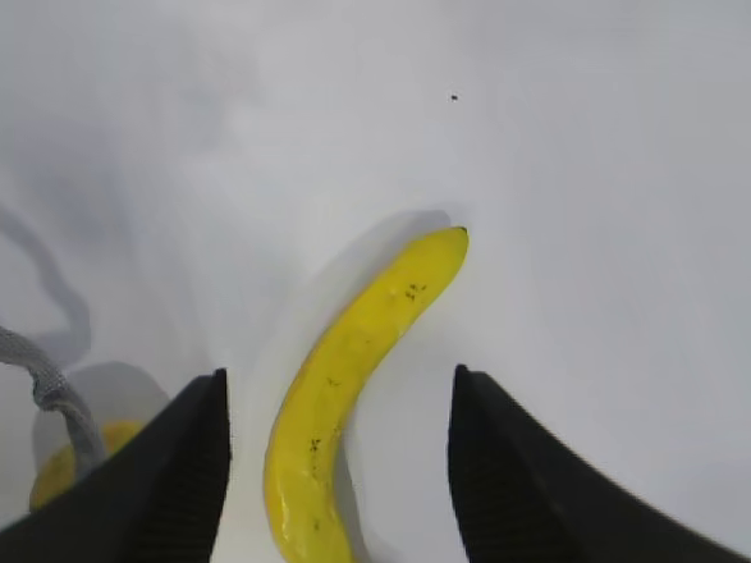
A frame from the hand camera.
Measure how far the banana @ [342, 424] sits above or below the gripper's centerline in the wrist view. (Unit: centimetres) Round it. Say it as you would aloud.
Down thirteen centimetres.
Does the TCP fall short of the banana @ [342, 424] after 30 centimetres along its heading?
Nope.
